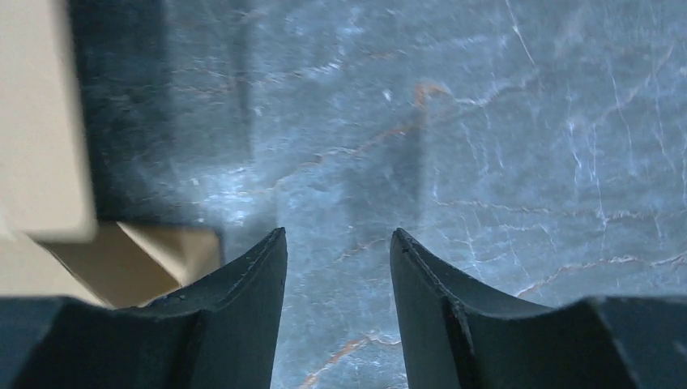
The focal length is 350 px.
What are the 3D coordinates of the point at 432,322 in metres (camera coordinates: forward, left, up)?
(0.082, -0.021, -0.030)

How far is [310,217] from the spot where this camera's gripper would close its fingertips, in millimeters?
62

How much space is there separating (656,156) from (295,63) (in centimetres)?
20.3

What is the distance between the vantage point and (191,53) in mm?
193

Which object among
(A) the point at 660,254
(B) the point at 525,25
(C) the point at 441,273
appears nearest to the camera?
(C) the point at 441,273

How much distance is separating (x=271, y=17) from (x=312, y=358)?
0.207 metres

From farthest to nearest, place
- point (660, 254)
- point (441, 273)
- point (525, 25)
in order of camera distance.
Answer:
point (660, 254) > point (525, 25) > point (441, 273)

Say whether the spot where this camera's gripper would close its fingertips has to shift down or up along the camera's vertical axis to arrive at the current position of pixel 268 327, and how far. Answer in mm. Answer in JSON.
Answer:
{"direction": "down", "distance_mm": 25}

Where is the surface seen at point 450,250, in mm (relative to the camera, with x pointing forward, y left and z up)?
(207, -65, -33)

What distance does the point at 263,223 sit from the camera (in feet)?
0.693

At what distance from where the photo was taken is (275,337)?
0.405 feet

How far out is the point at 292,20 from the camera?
186mm

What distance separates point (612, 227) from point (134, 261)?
0.283 meters

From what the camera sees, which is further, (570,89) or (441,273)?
(570,89)

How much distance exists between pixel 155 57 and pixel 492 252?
0.223 metres

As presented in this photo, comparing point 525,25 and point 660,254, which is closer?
point 525,25

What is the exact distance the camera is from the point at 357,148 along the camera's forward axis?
0.651ft

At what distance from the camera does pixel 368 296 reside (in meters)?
0.217

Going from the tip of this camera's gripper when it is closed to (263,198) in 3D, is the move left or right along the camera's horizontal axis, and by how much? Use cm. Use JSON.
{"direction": "left", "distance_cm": 4.5}

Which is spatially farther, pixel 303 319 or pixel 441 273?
pixel 303 319

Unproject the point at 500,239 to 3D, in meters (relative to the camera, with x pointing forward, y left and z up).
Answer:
(0.204, -0.093, -0.026)

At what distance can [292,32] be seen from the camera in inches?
7.38

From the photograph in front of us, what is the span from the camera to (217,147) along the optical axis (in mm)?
203

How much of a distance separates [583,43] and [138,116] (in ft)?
0.808

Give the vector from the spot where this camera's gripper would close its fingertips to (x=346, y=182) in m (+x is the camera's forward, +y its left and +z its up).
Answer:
(0.053, -0.004, 0.024)

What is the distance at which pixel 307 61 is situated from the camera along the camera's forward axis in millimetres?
190

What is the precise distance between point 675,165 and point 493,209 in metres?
0.098
